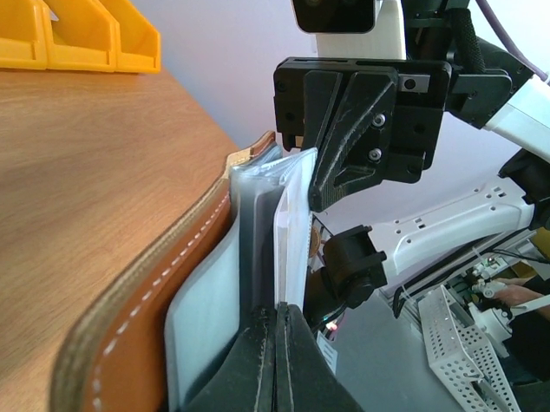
<question>Pixel <429, 100> or pixel <231, 82>: which one is nearer the camera?</question>
<answer>Pixel <429, 100></answer>
<question>Camera distance of pixel <90, 191>?</question>
<answer>~36.7 centimetres</answer>
<question>Would you say pixel <466, 53> lies more than 13 centimetres from where the camera is? Answer yes or no.</question>
<answer>Yes</answer>
<question>the depth at pixel <26, 304>?</question>
<answer>~25.6 centimetres</answer>
<question>Would you say pixel <379, 62> sits under 45 centimetres away from the camera? Answer yes or no.</question>
<answer>Yes</answer>
<question>Can you estimate how far pixel <466, 53> is from pixel <319, 359>?</question>
<answer>~25.8 centimetres</answer>
